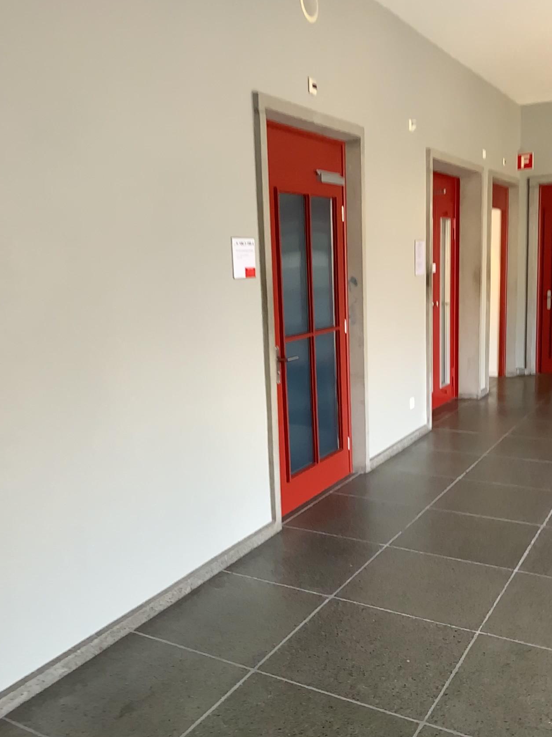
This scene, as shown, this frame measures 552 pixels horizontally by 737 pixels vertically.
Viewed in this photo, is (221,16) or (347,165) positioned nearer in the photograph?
(221,16)

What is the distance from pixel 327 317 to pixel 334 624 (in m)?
2.36

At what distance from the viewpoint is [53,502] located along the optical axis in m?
2.72

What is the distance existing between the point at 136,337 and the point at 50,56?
114 centimetres

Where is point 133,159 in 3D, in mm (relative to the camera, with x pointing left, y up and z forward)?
(613, 897, 3027)

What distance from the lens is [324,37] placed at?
14.8ft

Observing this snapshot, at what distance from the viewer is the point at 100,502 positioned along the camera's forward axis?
2.94 meters

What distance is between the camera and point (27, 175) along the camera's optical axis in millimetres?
2553

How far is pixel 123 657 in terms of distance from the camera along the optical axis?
2832 millimetres

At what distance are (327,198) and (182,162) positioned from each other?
1692 millimetres

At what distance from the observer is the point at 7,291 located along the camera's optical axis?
249 centimetres

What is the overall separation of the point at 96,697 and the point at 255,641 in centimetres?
68

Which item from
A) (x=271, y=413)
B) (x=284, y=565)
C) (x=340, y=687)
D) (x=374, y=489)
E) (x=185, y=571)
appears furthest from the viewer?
(x=374, y=489)

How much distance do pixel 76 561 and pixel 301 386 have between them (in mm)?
2068

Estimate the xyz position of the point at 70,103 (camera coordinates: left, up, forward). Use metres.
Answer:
(0.79, 1.02, 2.71)

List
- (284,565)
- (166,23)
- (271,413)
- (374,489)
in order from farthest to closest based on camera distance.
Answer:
1. (374,489)
2. (271,413)
3. (284,565)
4. (166,23)

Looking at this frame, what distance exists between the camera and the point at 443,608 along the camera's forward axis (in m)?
3.13

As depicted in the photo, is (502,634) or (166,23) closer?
(502,634)

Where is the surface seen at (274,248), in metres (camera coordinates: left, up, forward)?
(0.01, 0.69, 4.07)

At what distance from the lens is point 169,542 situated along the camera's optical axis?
11.0 ft

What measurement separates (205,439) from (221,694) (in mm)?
1331

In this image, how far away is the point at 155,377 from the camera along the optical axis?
3225mm

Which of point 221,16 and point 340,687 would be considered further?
point 221,16
